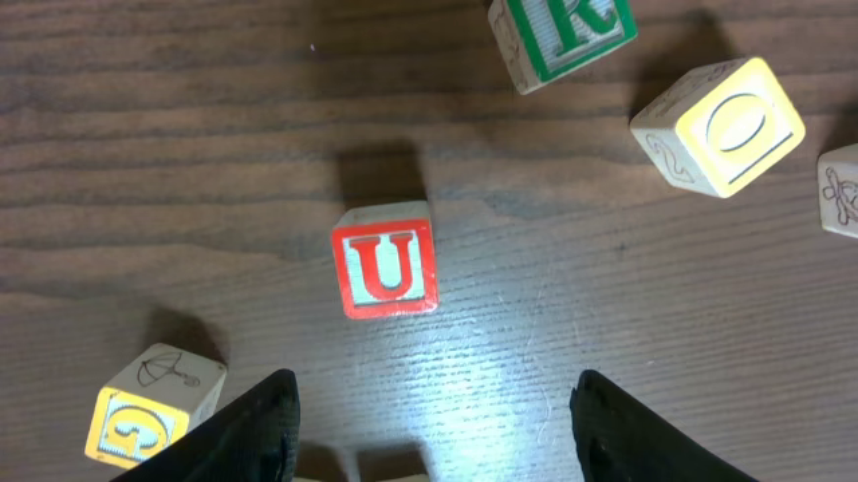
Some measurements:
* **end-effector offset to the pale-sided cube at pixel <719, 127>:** 0.082 m to the right, 0.047 m up, 0.054 m forward
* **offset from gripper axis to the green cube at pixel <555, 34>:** 0.034 m to the right, 0.071 m up
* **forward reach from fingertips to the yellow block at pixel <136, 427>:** 0.032 m
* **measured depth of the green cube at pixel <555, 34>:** 0.117 m
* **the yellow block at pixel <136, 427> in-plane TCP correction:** 0.100 m to the left, 0.049 m down
